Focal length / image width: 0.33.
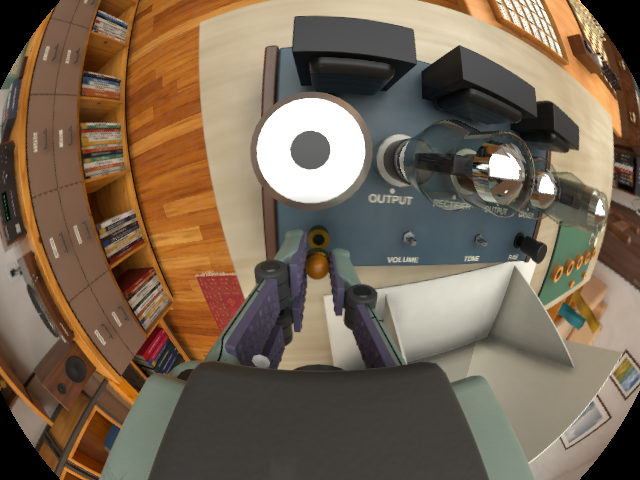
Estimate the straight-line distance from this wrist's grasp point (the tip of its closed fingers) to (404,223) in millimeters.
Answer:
100

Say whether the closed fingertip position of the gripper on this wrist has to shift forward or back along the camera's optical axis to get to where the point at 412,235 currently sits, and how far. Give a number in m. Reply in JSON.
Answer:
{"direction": "forward", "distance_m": 0.052}

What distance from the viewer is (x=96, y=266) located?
24.03 inches

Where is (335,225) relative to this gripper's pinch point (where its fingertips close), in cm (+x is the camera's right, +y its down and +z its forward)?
(1.5, -3.3, 5.2)

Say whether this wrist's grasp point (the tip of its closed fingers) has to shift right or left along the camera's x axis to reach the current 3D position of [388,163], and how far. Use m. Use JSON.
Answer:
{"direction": "right", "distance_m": 0.048}

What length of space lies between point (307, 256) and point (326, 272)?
0.017 metres

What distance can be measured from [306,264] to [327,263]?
0.013m

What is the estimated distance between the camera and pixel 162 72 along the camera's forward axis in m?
0.713

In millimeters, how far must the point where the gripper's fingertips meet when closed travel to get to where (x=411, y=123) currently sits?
143

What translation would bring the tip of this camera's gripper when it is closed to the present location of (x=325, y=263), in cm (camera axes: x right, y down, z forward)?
(0.5, -0.6, 0.2)

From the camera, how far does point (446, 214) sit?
179 mm

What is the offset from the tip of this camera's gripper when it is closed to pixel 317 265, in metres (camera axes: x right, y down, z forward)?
(0.000, -0.005, -0.001)

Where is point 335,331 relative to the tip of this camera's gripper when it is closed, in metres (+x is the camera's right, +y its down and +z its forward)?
(0.024, 0.115, 0.164)

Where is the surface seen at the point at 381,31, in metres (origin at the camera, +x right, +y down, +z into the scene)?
(0.034, -0.117, 0.075)

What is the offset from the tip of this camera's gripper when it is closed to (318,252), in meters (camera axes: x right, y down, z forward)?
(0.000, -0.012, 0.008)

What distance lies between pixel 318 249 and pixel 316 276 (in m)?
0.020

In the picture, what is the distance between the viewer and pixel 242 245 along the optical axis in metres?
0.246

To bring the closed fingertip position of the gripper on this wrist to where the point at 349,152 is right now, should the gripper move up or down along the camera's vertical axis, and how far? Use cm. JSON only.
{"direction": "up", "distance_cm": 5.1}

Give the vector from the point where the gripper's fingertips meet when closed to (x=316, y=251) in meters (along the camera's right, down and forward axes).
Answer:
(-0.001, -0.013, 0.009)

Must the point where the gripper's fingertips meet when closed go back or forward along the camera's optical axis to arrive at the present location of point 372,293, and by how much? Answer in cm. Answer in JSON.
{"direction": "back", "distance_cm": 3.7}
